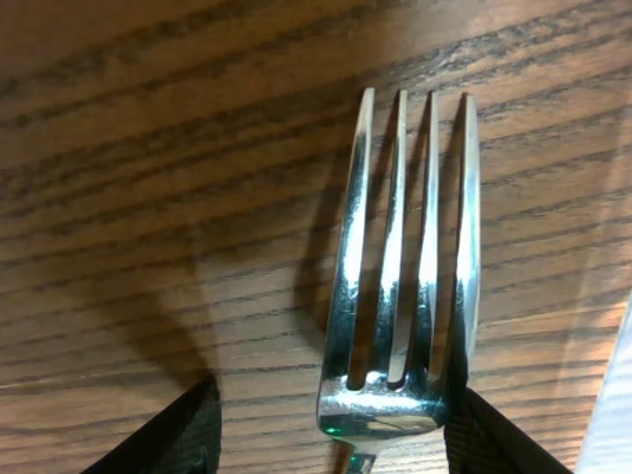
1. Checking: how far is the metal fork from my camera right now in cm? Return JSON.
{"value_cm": 7.6}
